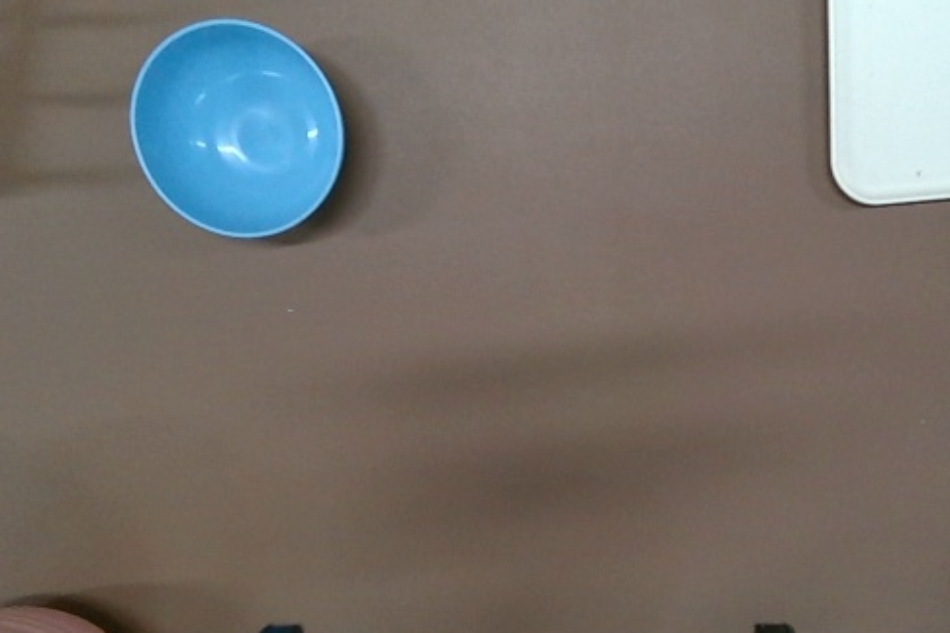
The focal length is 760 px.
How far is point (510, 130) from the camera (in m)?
0.533
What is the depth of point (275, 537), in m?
0.601
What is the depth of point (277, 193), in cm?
52.4
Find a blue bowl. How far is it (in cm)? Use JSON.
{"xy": [236, 120], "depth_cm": 51.5}
